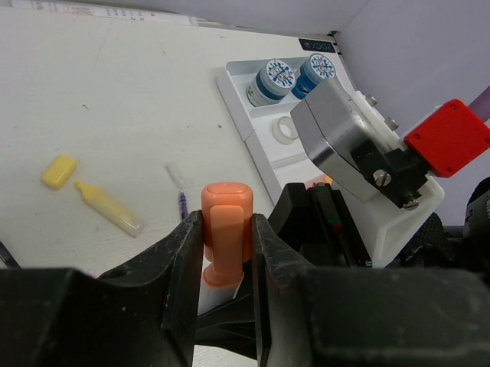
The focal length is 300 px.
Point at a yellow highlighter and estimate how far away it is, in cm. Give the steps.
Pixel: (94, 196)
Edge pixels: (75, 182), (141, 230)
Apparent size = sqrt((141 - 75)^2 + (230 - 182)^2) = 82 px
Actual size ≈ 10.3 cm
Distance from the camera = focal length * actual size / apparent size = 300 * 10.3 / 82 = 37.7 cm
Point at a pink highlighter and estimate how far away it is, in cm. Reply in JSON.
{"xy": [227, 202], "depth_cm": 13.2}
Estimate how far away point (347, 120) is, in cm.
10.5
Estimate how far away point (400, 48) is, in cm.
67.2
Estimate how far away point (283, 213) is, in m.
0.17
